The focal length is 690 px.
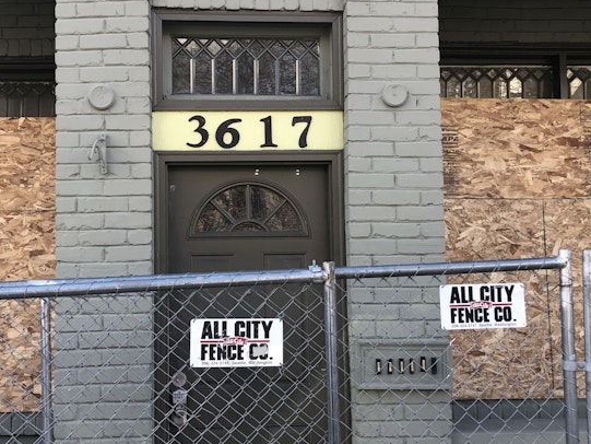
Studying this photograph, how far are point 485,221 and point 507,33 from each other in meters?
1.53

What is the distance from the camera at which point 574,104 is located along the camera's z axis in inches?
216

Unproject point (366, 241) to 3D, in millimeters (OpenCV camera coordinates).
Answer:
(408, 109, 4040)

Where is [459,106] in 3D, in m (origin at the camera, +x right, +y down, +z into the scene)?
(1.25, -0.88, 5.35)

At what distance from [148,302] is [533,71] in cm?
379

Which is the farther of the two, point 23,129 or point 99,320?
point 23,129

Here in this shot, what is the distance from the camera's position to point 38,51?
512 cm

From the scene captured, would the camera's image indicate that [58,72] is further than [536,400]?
No

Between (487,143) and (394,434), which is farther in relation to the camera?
(487,143)

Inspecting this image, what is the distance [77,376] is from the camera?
3.77 metres

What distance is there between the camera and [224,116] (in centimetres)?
414

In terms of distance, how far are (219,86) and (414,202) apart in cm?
139

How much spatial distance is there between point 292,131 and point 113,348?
165cm

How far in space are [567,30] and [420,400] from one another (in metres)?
3.32

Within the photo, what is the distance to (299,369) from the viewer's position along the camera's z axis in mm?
4192

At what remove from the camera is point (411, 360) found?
3989 mm

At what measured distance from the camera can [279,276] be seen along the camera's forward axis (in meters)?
2.55

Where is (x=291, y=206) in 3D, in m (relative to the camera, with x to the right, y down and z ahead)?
(-0.03, -0.10, 4.27)

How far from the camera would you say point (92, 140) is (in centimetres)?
385

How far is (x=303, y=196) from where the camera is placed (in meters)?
4.26

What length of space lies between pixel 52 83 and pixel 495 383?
405 cm
